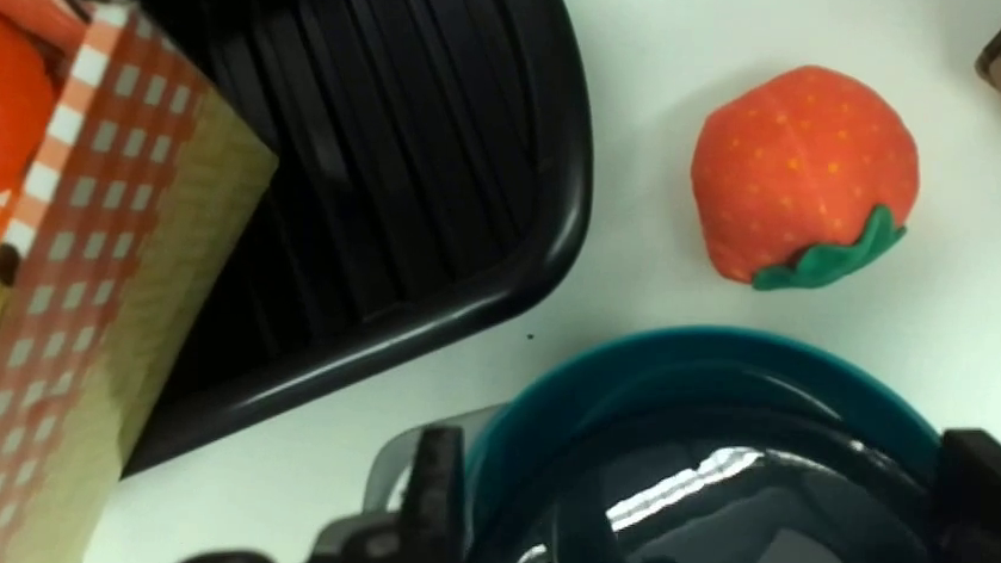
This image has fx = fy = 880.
How far should the jaws open to grab the strawberry? In inches, please. Tell me briefly. Best guess: 2.1 inches.
Of the two, the single black tray and the strawberry, which one is farther back? Answer in a sentence. That would be the single black tray.
